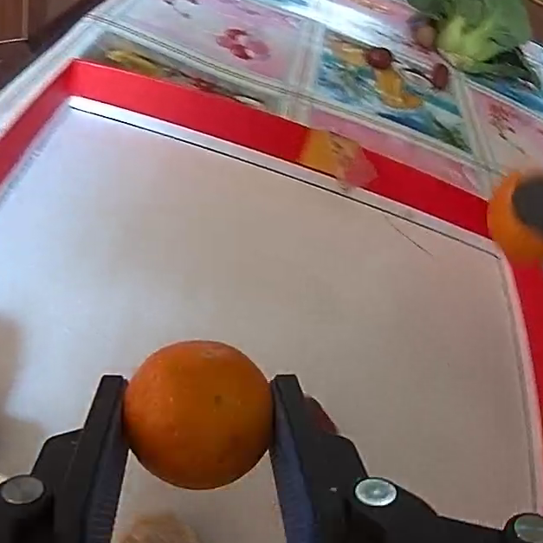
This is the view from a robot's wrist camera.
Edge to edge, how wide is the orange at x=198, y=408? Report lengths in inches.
About 1.2 inches.
